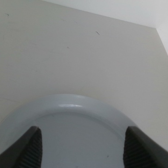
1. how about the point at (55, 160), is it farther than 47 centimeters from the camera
no
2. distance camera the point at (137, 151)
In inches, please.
about 3.9 inches
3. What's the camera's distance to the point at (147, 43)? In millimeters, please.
about 528 millimeters
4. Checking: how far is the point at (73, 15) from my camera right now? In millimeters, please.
about 554 millimeters
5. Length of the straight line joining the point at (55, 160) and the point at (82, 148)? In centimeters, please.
about 3.7 centimeters
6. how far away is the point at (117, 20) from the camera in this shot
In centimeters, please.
about 59.6 centimeters
